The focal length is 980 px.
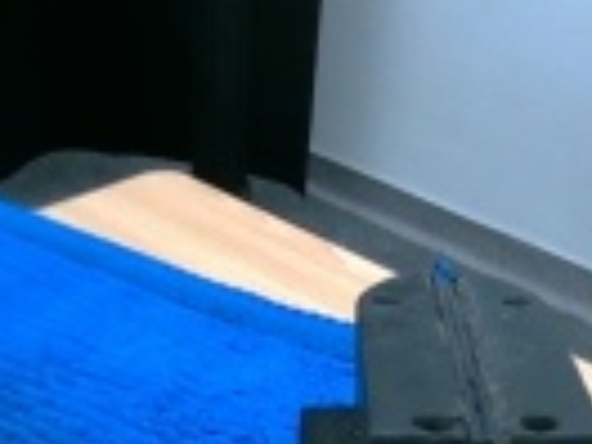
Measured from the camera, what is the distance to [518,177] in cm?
181.6

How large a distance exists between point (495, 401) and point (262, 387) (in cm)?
3.6

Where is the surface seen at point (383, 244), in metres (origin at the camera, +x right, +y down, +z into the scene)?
(0.178, 0.047, 1.942)

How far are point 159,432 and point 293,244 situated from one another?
24.27 inches

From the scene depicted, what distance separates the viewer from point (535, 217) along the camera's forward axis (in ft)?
5.978

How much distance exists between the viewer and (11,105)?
1843 millimetres

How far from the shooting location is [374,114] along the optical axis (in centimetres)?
200.0

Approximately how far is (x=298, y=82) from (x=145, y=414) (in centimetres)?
182.6

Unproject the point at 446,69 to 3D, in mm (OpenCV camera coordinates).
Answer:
(286, -285, 1844)

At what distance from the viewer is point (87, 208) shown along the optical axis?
76.7 centimetres

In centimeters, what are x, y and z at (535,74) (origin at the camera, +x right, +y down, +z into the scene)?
(42.5, -25.9, 171.4)

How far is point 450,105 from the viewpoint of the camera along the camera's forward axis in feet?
6.102

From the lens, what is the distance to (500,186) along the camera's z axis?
6.072 ft

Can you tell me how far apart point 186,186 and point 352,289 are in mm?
203

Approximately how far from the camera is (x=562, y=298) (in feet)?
5.961

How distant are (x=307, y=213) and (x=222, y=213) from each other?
127.0 centimetres

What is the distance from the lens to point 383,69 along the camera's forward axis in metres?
1.942
